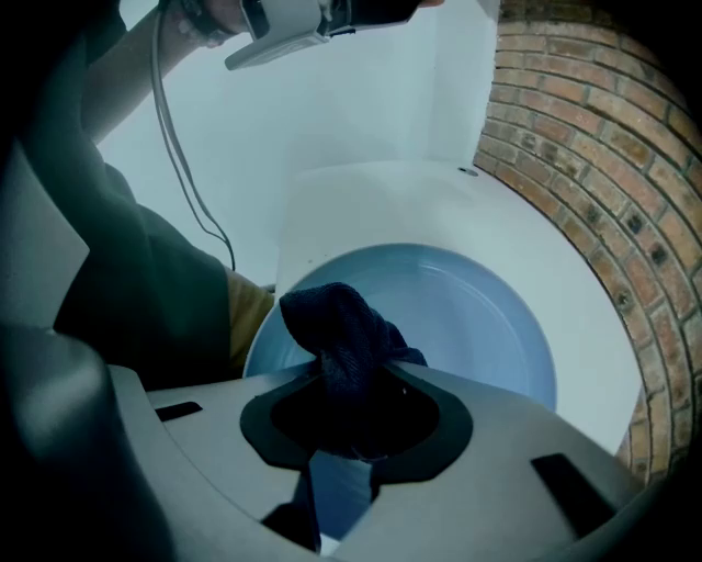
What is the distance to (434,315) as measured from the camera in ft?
0.481

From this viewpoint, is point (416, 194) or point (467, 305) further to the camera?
point (416, 194)

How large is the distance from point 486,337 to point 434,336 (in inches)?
2.01

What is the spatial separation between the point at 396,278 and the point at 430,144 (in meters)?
0.518

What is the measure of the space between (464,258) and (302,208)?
10.42 inches

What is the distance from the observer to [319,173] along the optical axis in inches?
14.91

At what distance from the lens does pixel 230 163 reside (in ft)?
1.185

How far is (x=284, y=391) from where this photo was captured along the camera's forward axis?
6.2 centimetres

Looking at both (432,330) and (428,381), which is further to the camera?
(432,330)

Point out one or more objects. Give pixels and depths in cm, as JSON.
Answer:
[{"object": "dark cloth", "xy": [344, 328], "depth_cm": 9.5}]

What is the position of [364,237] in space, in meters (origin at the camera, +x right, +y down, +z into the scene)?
(0.014, -0.054, 0.218)

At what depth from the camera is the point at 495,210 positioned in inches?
10.40

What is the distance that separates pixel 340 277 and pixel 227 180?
539 mm

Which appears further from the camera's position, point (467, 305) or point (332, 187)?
point (332, 187)

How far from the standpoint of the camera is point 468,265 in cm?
14.6

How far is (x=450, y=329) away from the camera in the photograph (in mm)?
138

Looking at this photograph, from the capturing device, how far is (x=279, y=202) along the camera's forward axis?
1.583 ft

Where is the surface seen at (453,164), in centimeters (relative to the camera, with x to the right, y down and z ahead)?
(32.7, -37.5, 43.4)
